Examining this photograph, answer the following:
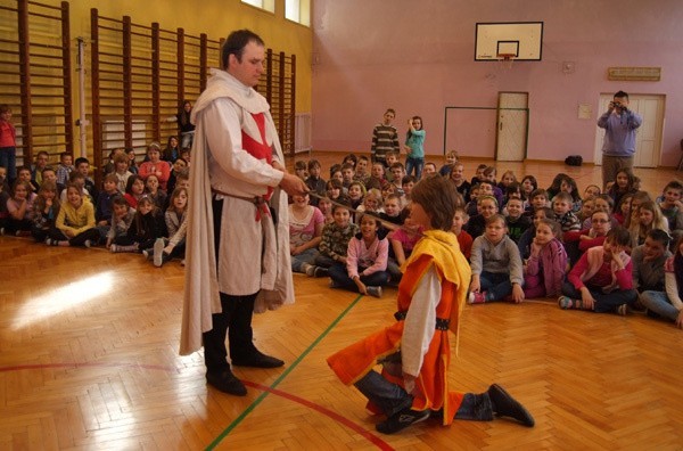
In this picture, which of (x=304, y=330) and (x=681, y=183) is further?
(x=681, y=183)

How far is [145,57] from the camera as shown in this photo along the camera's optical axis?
37.1 feet

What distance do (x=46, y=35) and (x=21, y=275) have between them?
496cm

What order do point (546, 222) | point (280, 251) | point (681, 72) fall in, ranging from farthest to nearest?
point (681, 72)
point (546, 222)
point (280, 251)

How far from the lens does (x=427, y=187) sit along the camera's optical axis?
2.77 m

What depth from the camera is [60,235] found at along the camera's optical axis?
6824mm

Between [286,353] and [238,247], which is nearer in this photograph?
[238,247]

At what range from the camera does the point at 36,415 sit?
3023 mm

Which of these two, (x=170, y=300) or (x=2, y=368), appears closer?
(x=2, y=368)

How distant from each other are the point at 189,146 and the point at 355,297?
22.2 feet

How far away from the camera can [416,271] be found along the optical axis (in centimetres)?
275

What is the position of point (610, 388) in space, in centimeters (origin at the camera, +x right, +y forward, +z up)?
(147, 349, -89)

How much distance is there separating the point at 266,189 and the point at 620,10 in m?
15.5

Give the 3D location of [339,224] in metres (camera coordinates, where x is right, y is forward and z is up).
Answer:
(-0.02, 5.83, 0.01)

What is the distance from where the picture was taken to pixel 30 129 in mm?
8750

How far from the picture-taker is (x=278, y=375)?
3531mm

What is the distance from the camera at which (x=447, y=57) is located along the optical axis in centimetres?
1748

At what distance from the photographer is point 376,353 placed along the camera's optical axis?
2.85m

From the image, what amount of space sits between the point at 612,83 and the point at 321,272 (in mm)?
13141

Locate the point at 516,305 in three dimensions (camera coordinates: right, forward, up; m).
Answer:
(1.39, 5.09, -0.64)

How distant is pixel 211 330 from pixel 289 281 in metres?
0.50

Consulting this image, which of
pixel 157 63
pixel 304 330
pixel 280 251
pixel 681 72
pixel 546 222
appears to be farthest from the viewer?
pixel 681 72

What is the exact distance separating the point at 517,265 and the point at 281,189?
2.61 metres
